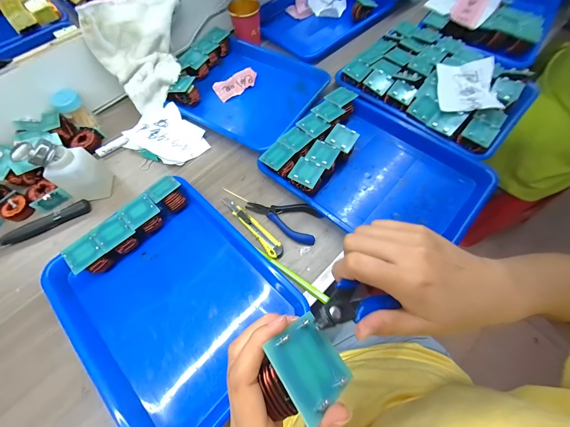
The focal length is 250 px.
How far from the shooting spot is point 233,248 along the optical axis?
398 millimetres

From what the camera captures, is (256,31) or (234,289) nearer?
(234,289)

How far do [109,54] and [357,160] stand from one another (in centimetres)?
51.0

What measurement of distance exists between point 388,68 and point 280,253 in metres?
0.439

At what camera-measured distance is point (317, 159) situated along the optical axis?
0.405m

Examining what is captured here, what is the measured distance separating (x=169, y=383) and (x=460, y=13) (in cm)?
95.1

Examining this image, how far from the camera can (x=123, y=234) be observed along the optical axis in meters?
0.370

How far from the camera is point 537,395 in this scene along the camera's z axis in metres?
0.232

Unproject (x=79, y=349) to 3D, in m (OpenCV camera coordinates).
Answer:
(-0.264, 0.175, 0.323)

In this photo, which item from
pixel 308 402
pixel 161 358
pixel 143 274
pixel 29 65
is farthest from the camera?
pixel 29 65

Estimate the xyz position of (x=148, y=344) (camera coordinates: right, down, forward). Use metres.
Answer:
(-0.186, 0.180, 0.343)

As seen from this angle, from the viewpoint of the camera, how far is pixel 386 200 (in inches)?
16.65

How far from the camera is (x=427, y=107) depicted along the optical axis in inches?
17.98

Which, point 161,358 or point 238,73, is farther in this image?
point 238,73

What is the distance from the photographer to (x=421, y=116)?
45.7 centimetres

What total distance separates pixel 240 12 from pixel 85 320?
0.676m

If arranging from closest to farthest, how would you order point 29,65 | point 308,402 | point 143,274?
point 308,402 < point 143,274 < point 29,65

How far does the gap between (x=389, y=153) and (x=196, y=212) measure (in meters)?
0.364

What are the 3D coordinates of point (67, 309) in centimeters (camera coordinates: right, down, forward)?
(-30.4, 13.4, 35.1)

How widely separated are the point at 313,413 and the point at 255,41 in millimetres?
720

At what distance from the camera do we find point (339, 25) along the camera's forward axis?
70.0cm

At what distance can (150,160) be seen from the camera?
488 mm

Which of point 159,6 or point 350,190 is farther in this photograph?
point 159,6
